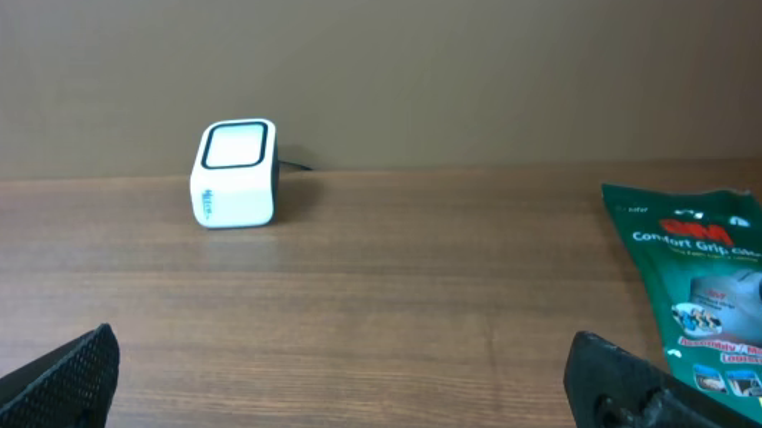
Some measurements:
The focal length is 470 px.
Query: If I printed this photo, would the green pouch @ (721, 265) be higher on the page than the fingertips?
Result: Yes.
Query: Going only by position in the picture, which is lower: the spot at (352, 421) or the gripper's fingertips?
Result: The spot at (352, 421) is lower in the picture.
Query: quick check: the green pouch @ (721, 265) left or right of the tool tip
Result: Right!
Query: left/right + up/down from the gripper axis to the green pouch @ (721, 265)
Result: Shift 0.317 metres right and 0.153 metres down.
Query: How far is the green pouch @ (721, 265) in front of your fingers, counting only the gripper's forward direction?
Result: Something like 0.254 metres.
